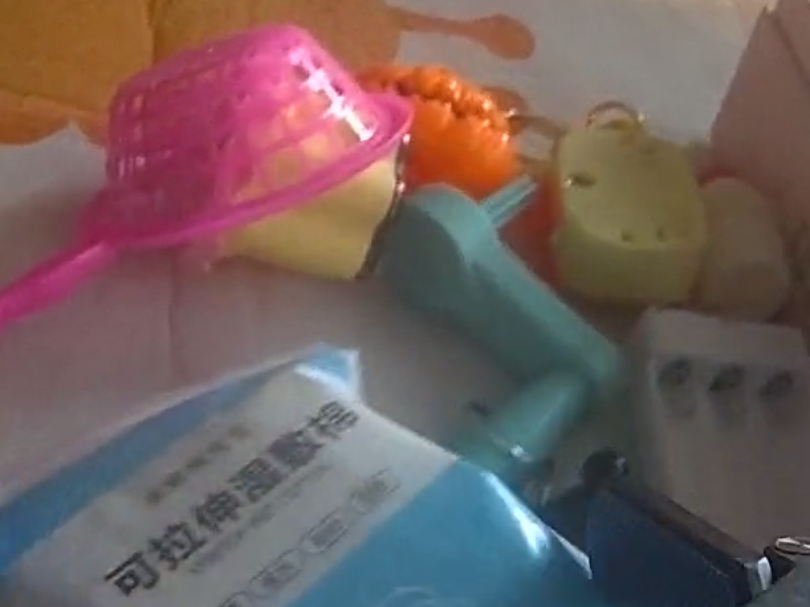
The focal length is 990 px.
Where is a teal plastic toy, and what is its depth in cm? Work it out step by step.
Position in the image: (446, 259)
Endpoints: (428, 185), (557, 444)
Apparent size = sqrt((557 - 428)**2 + (444 - 185)**2) = 289 px
Real size ~ 6.6 cm
Depth = focal length * real size / apparent size = 990 * 6.6 / 289 = 22.6 cm
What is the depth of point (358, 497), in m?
0.14
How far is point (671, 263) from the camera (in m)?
0.23
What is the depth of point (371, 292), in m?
0.24
